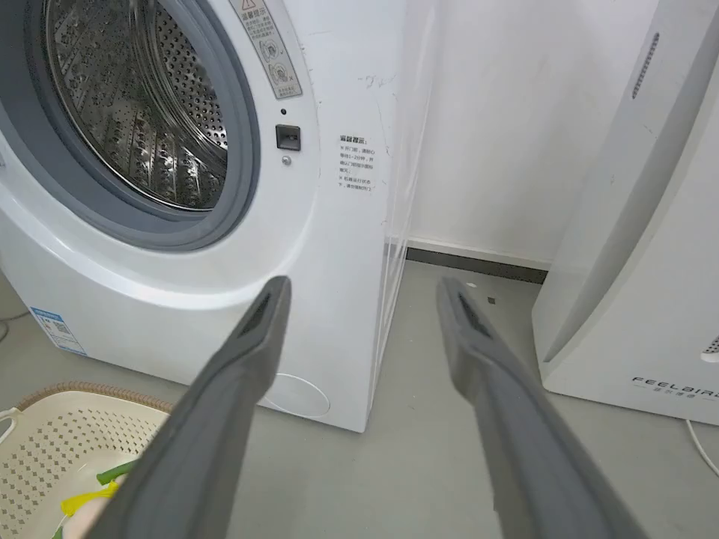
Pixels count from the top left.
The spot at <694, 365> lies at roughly 545 millimeters from the camera.
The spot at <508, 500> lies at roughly 67 millimeters from the camera.
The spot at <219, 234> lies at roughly 430 millimeters from the camera.
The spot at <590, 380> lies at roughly 631 millimeters from the camera.
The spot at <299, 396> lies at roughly 564 millimeters from the camera.
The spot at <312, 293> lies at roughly 419 millimeters from the camera.
